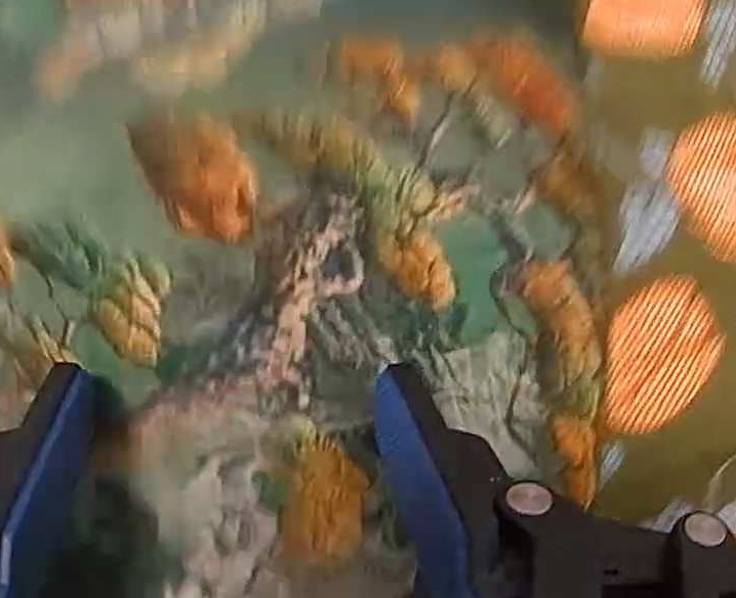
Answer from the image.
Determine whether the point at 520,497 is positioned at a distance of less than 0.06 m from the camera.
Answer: No.
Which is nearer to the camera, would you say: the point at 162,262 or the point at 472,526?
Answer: The point at 472,526.
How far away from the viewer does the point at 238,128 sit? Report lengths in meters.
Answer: 0.135 m.
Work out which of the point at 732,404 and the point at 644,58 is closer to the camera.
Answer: The point at 732,404.
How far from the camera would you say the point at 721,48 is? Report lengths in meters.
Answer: 0.181 m.
